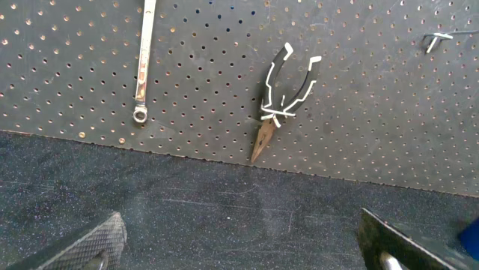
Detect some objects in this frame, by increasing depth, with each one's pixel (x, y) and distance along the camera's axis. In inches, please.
1. needle nose pliers: [271, 110]; 12.5 in
2. metal wrench: [140, 113]; 13.0 in
3. black pegboard: [381, 109]; 14.0 in

